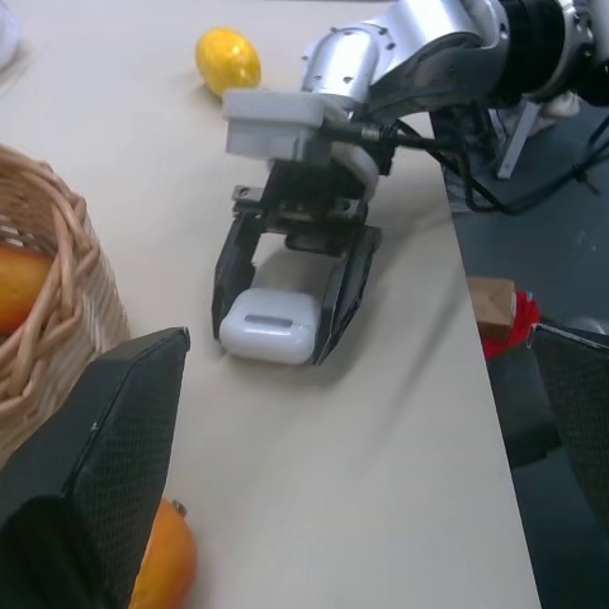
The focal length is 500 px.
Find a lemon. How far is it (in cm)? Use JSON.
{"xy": [229, 62], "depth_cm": 43.5}
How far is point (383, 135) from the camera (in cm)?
25.8
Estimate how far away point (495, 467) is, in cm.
24.4
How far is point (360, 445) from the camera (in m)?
0.25
